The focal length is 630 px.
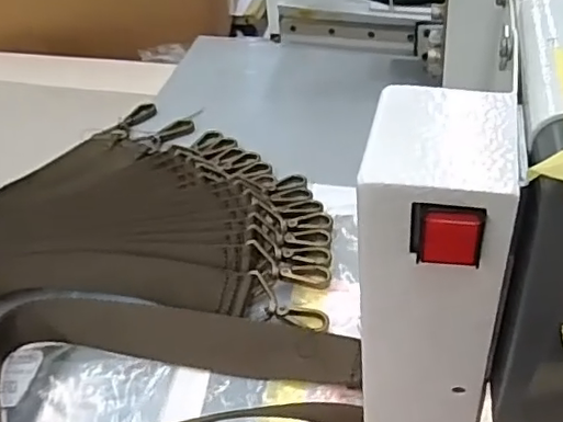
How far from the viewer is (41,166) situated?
1.958 ft

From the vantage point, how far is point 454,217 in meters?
0.161

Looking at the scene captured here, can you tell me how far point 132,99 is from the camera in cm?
68.5

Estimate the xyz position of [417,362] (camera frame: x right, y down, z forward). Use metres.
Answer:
(0.047, 0.052, 0.208)

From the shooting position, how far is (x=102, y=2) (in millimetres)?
788

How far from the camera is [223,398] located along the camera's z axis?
0.397 m

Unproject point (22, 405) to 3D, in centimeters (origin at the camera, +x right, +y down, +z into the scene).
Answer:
(-15.3, 11.9, 41.5)

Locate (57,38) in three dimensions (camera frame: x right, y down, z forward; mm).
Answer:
(-255, -202, 817)

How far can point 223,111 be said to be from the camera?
2.146ft

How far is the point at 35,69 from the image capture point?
29.64 inches

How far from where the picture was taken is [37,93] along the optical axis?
2.300 ft

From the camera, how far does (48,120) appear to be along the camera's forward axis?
2.186 feet
